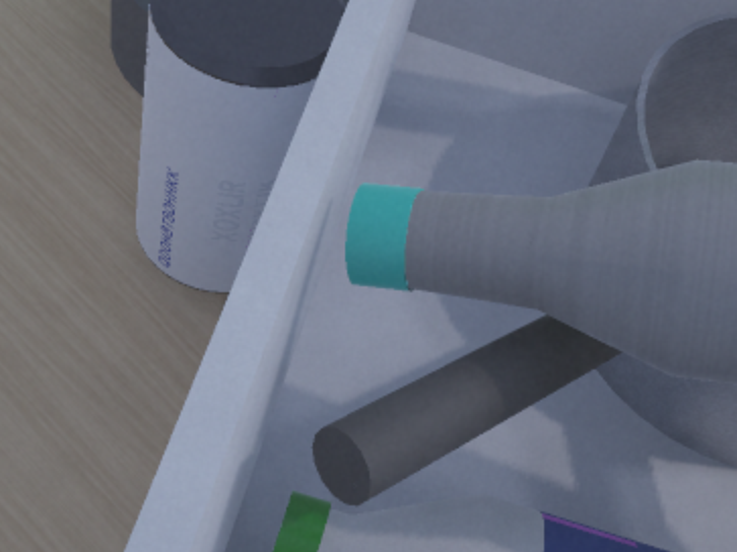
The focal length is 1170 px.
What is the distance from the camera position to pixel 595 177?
0.476 metres

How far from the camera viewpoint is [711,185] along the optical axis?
0.976 feet

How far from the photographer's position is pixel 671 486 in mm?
449

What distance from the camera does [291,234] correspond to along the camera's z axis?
0.271m

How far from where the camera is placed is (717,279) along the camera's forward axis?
28.8 cm

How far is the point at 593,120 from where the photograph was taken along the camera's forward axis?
0.563m
